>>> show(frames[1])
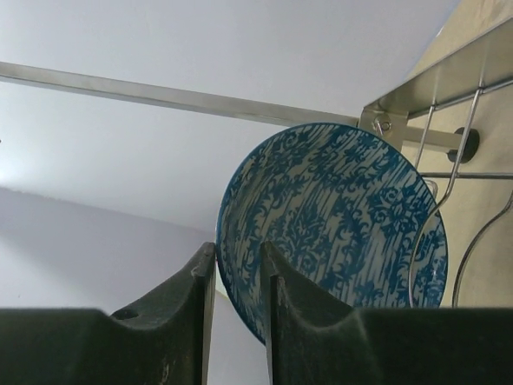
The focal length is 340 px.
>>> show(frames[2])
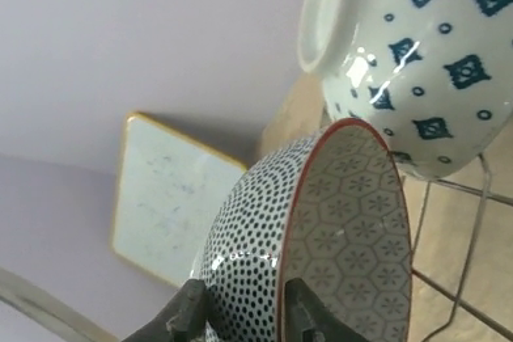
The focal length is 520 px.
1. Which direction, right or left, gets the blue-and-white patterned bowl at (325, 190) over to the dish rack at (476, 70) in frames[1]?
right
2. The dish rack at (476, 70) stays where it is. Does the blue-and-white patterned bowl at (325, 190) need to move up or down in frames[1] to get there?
up
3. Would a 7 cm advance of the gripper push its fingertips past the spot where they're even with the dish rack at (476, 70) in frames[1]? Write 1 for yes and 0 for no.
1
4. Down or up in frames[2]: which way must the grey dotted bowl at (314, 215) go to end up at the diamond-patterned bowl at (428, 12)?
up
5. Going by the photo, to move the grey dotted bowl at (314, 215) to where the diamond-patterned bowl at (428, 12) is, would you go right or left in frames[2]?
right
